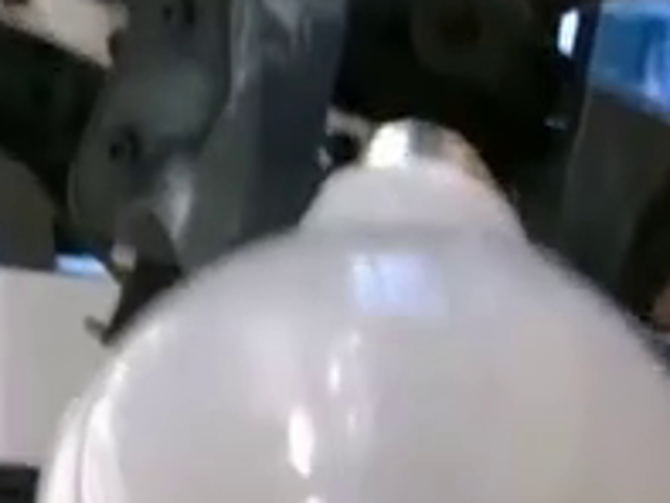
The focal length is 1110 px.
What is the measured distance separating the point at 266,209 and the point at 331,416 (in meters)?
0.056

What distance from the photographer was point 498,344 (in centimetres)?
8.3

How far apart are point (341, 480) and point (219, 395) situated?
12 millimetres

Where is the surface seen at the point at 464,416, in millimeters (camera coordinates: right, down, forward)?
(9, 12, 78)

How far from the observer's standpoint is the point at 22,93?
7.59 inches

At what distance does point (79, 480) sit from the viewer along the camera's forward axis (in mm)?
84

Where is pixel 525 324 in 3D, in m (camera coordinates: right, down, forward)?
(0.015, 0.006, 0.085)

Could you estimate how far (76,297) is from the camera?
11.268ft

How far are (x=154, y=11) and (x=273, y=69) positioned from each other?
3.5 centimetres

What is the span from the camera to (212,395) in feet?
0.267

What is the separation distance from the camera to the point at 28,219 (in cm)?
351.7

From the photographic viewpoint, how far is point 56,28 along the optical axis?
0.187 m

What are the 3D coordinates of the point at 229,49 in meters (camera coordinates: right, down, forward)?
(-0.014, -0.026, 0.145)

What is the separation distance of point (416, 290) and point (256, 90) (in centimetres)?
5.8

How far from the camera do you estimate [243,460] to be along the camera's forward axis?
78 millimetres

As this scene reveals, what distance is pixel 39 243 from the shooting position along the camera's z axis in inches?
138.41
